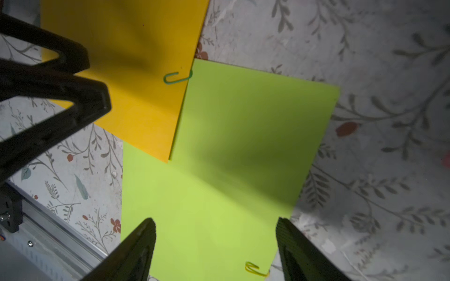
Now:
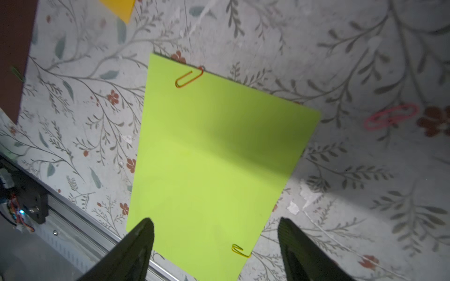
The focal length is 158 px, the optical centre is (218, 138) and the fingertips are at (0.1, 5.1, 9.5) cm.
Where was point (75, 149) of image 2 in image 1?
[56, 151]
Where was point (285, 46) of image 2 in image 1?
[347, 50]
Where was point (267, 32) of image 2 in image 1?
[325, 29]
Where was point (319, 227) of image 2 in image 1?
[358, 271]
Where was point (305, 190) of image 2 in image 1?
[347, 228]
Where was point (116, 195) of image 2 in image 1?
[107, 210]
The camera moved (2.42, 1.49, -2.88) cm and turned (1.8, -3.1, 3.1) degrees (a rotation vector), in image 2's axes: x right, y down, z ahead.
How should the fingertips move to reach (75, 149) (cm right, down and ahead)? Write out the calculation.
In image 1: (56, 151)
Lens distortion: small
Corrected for the turn = (56, 151) rotated by (-1.8, 3.1, -3.1) degrees = (73, 163)
Shift in y = 163 - 149 = 14 px
Pixels from centre = 163 - 138 = 25 px
Depth = (focal length * move down - pixels from centre * move ahead) / shift = (158 * 1.49 - 25 * (-2.88)) / 14 = (235.42 - (-72)) / 14 = 307.42 / 14 = 22.0 cm
Right of the camera = (x - centre x) * depth / focal length = (75 - 218) * 22.0 / 158 = -19.9 cm
Down from the camera = (y - centre y) * depth / focal length = (149 - 138) * 22.0 / 158 = 1.5 cm
From the fingertips = (right, down, depth) - fingertips = (-19.9, 1.5, 22.0) - (0.1, 5.1, 9.5) = (-20.0, -3.6, 12.5) cm
Between the fingers? no
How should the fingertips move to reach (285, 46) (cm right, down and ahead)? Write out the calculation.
In image 1: (347, 50)
Lens distortion: small
Corrected for the turn = (347, 50) rotated by (-1.8, 3.1, -3.1) degrees = (354, 45)
Shift in x = 354 - 285 = 69 px
Pixels from centre = 354 - 218 = 136 px
Depth = (focal length * move right - pixels from centre * move ahead) / shift = (158 * 2.42 - 136 * (-2.88)) / 69 = (382.36 - (-391.68)) / 69 = 774.04 / 69 = 11.2 cm
Right of the camera ≈ 4.8 cm
Down from the camera ≈ -6.1 cm
From the fingertips = (right, down, depth) - fingertips = (4.8, -6.1, 11.2) - (0.1, 5.1, 9.5) = (4.7, -11.2, 1.7) cm
Between the fingers? no
